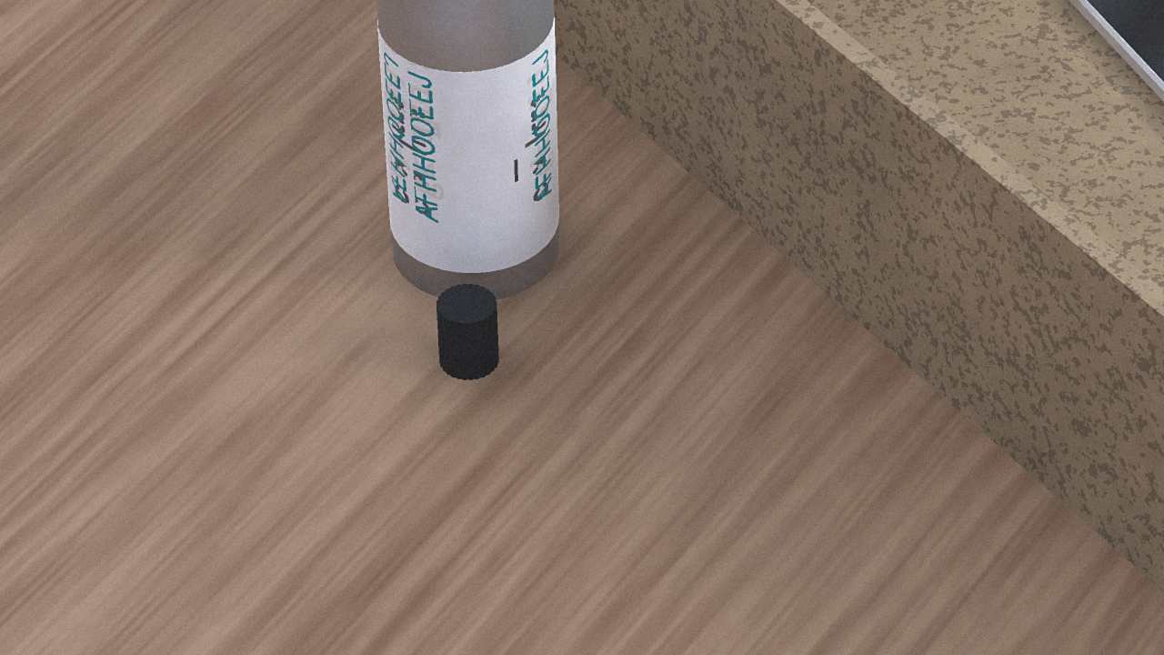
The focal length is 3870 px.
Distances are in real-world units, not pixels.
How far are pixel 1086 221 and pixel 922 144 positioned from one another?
15.3 centimetres

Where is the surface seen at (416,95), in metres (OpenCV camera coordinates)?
(-0.062, -0.086, 1.438)

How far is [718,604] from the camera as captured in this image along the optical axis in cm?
137.6

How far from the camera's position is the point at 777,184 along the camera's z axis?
1.497 m

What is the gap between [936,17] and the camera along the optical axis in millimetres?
1624

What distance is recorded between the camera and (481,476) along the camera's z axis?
4.681 feet

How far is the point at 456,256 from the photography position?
1.484 m

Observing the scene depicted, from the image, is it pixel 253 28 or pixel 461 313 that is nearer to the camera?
pixel 461 313

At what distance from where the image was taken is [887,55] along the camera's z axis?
160.6 centimetres

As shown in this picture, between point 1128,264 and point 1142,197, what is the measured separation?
0.213 meters

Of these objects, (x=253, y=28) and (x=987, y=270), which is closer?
(x=987, y=270)

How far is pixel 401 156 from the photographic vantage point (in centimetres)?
146.6

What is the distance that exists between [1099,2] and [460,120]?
32.2cm

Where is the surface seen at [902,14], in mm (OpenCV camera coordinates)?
(135, -132, 1627)

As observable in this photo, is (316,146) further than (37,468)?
Yes

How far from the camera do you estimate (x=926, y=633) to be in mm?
1364

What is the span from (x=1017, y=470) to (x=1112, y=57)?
24.9 cm

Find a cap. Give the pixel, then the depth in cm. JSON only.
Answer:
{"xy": [467, 331], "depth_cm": 144.9}
